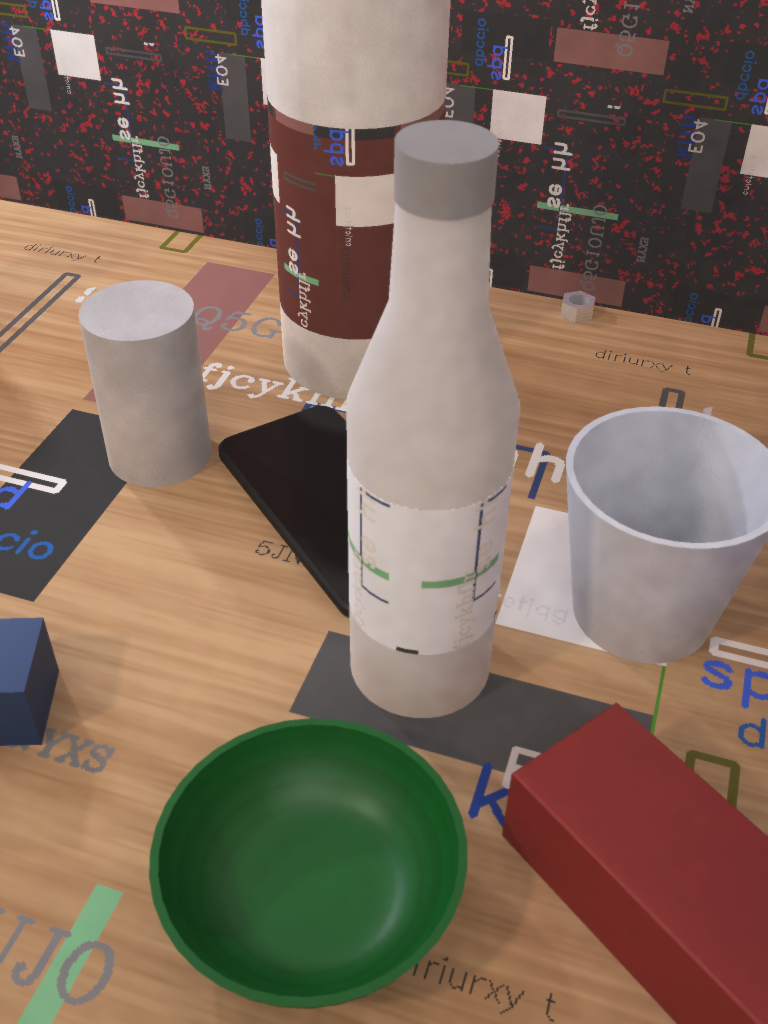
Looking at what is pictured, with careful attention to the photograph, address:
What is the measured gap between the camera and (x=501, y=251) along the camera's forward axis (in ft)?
2.846

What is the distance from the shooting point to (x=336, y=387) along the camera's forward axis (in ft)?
1.973

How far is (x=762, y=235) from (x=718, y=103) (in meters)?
0.104

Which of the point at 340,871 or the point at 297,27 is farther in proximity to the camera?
the point at 297,27

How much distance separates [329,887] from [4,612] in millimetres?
201

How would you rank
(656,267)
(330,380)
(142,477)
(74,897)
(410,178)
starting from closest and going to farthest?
1. (410,178)
2. (74,897)
3. (142,477)
4. (330,380)
5. (656,267)

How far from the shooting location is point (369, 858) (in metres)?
0.393

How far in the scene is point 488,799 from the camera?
416 millimetres

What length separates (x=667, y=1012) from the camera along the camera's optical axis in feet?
1.166

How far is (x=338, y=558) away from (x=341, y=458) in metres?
0.073

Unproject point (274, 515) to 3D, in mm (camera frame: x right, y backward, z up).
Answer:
(-53, -522, -2)

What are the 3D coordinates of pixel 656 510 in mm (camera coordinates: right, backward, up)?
(124, -491, 1)

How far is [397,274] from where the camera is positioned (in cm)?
33.2

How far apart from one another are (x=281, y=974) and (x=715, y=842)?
0.150 meters

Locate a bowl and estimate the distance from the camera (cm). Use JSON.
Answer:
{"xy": [308, 863], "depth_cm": 39.1}

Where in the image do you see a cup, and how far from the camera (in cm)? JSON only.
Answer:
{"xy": [668, 499], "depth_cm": 48.7}

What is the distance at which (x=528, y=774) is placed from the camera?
376mm

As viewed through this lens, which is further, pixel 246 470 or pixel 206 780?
pixel 246 470

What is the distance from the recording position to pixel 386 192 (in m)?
0.525
